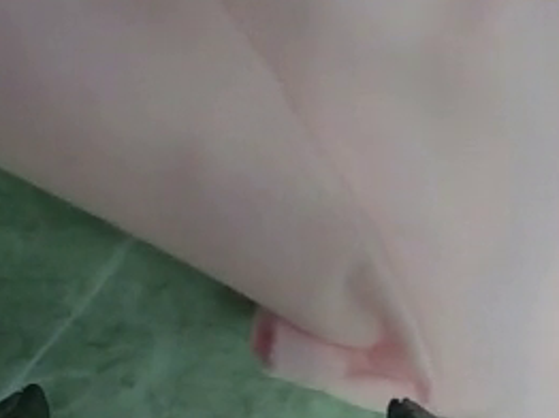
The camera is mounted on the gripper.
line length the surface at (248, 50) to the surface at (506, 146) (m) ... 0.08
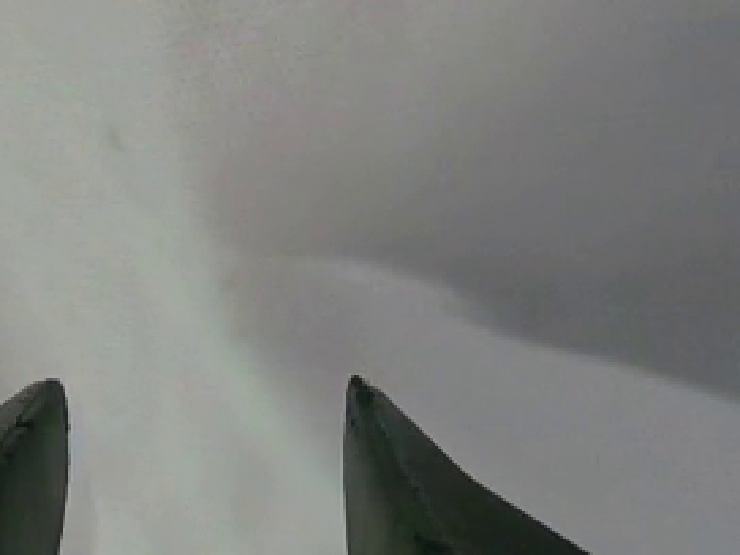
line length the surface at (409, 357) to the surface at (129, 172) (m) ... 0.06
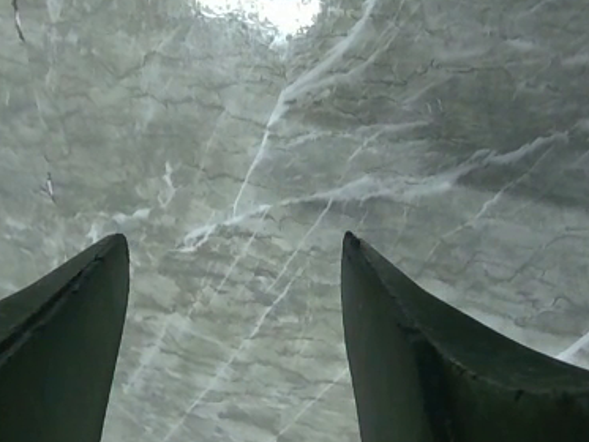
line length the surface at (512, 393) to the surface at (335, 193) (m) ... 0.13
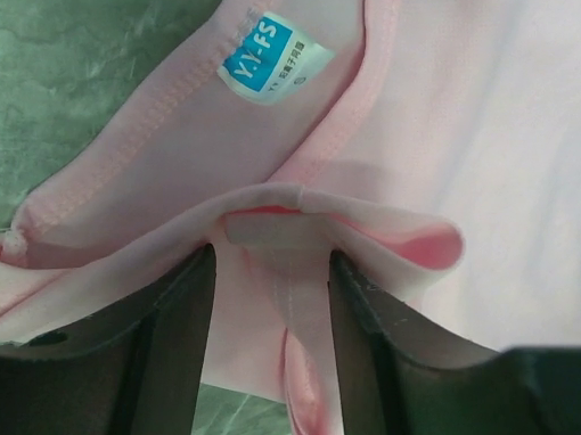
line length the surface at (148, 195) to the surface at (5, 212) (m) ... 0.04
